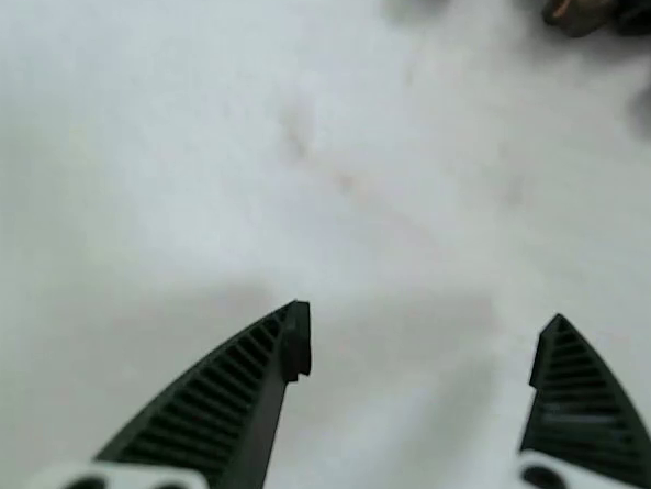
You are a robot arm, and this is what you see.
camera range gap pixel <62, 446> over pixel <163, 445>: 5.4 cm
camera depth of pixel <418, 326>: 13.6 cm
line length pixel <418, 326> to pixel <550, 180>: 5.5 cm
pixel <347, 413> observed depth: 13.4 cm
range pixel <358, 386> to pixel <163, 445>: 6.2 cm
pixel <550, 180> distance to camera: 13.8 cm
